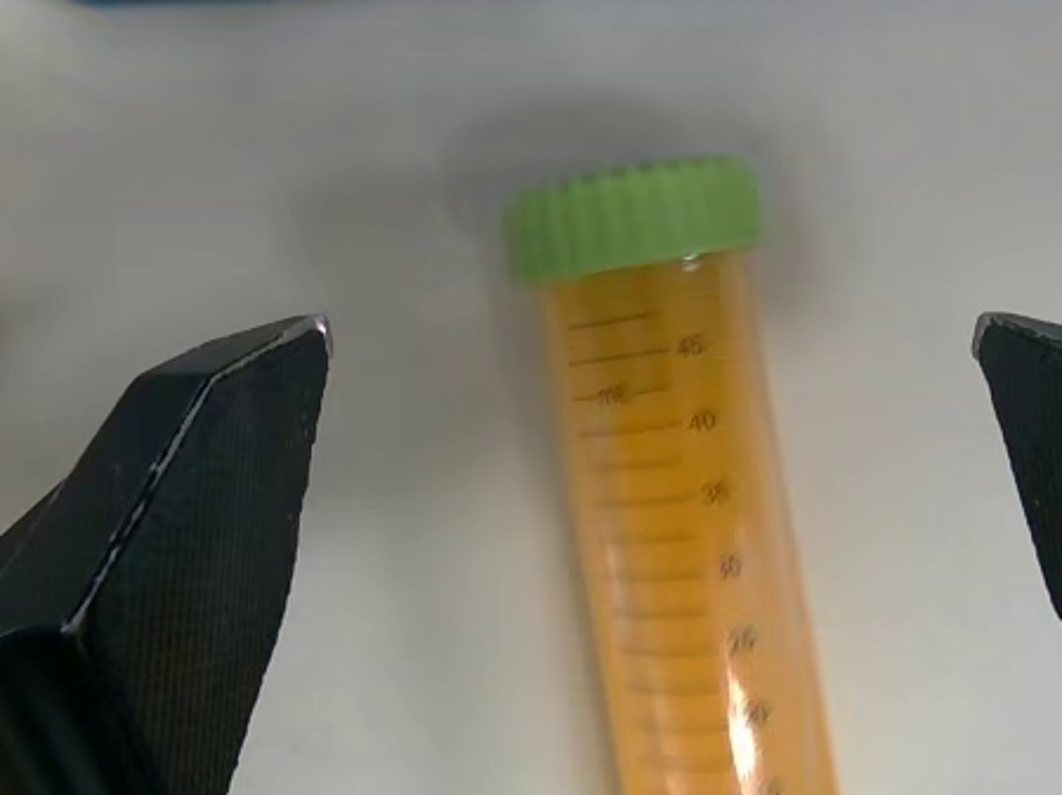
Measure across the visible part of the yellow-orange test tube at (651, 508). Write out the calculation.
Real size ≈ 2.8 cm
Edges: (573, 519), (783, 491)
Apparent size = √((783 - 573)² + (519 - 491)²) = 212 px
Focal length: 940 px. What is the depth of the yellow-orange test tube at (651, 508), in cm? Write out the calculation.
Distance = focal length · real size / apparent size = 940 · 2.8 / 212 = 12.4 cm
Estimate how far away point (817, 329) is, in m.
0.136
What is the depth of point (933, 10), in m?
0.139
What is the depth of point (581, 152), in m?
0.139
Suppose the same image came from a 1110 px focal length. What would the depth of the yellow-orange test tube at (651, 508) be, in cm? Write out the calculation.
Distance = focal length · real size / apparent size = 1110 · 2.8 / 212 = 14.7 cm
